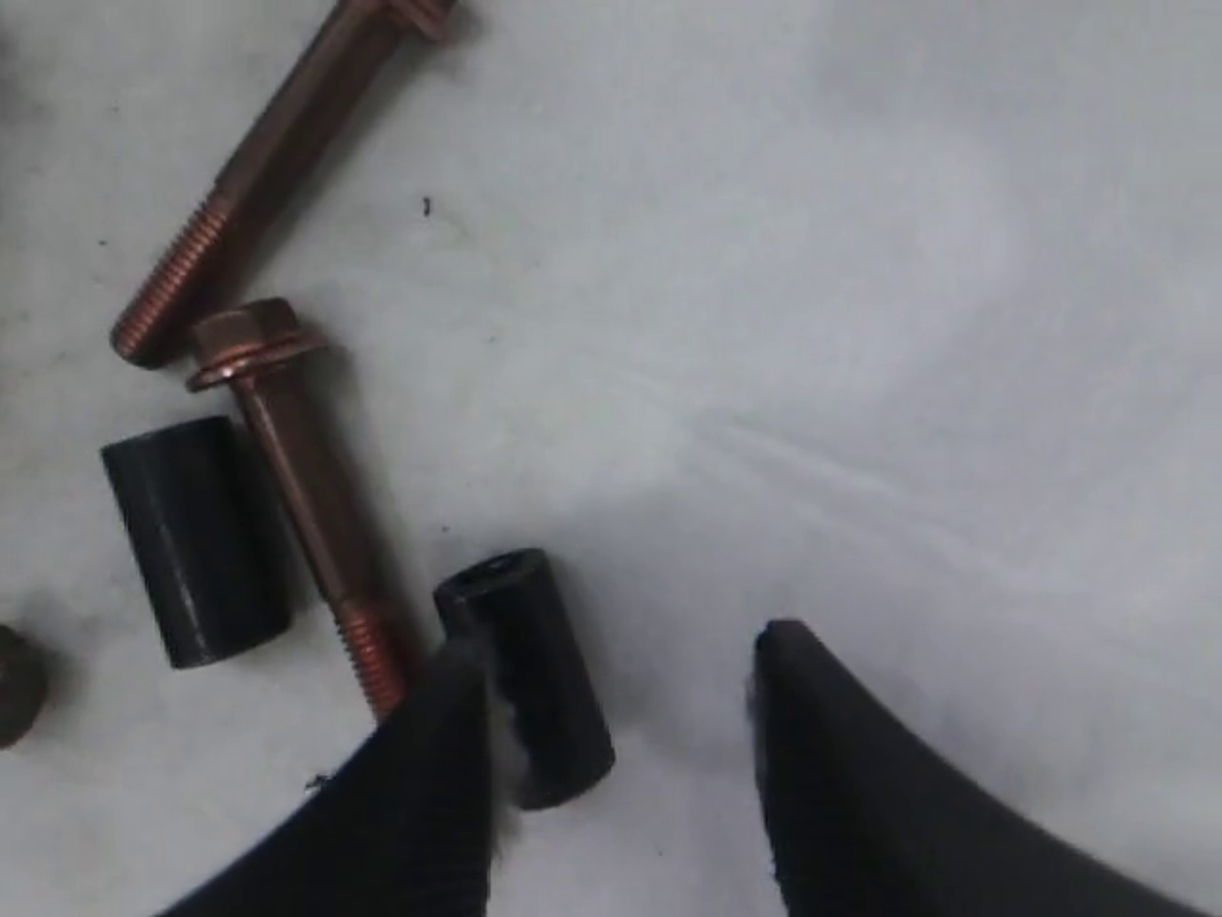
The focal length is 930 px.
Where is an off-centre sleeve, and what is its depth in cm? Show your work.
Position in the image: (527, 679)
Opposite edges: (484, 560), (572, 800)
Size in the image = sqrt((572 - 484)^2 + (800 - 560)^2) = 256 px
Real size ≈ 3.6 cm
Distance from the camera = focal length * real size / size in the image = 930 * 3.6 / 256 = 13.1 cm
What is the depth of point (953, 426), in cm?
13.9
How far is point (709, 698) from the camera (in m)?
0.144
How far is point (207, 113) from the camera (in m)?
0.134
